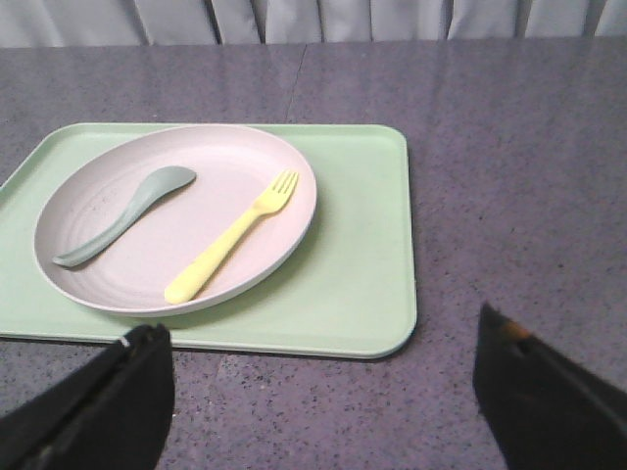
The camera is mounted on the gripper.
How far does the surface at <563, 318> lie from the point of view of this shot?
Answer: Depth: 32.2 centimeters.
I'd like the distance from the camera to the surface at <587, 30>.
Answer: Looks like 62.8 centimeters.
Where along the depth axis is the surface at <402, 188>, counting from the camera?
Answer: Looks like 42.2 centimeters.
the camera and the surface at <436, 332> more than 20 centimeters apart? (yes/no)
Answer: yes
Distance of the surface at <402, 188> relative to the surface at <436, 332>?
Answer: roughly 14.4 centimeters
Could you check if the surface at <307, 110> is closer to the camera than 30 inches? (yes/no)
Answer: yes
